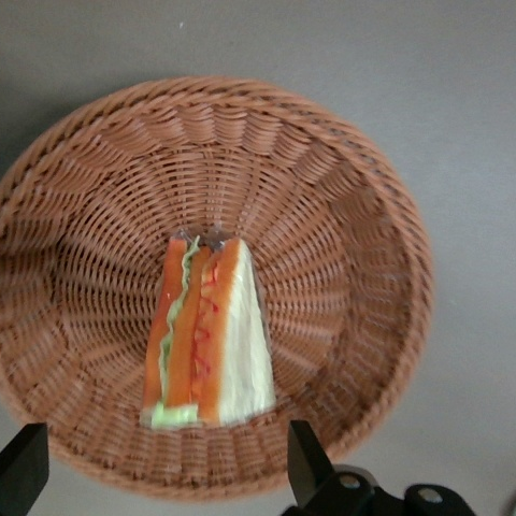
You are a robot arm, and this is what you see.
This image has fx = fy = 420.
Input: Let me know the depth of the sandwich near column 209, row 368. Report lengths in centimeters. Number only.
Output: 21.3
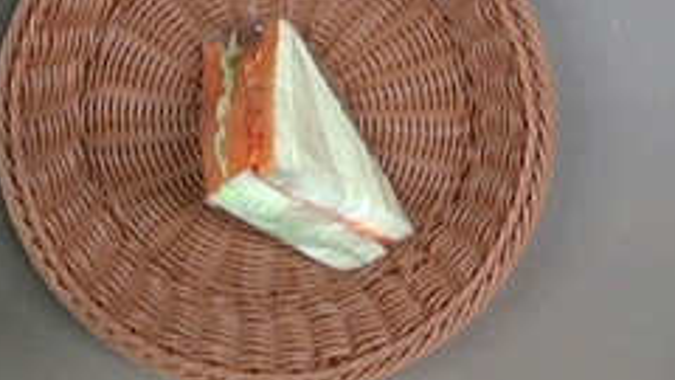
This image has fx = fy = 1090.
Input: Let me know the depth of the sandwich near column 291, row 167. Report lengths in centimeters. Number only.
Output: 52.4
